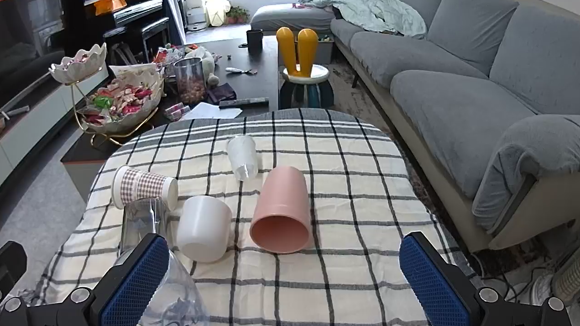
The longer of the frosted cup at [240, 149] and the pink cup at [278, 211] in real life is the pink cup.
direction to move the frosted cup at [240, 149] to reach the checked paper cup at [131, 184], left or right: left
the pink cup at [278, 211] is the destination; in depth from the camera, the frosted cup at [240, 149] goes closer
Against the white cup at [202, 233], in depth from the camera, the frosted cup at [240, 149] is farther.
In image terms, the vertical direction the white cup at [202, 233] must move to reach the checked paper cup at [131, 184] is up.
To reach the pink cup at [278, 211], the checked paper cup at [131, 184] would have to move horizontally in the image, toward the right.
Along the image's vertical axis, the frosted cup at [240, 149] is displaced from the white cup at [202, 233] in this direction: up.
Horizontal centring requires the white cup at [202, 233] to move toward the right.
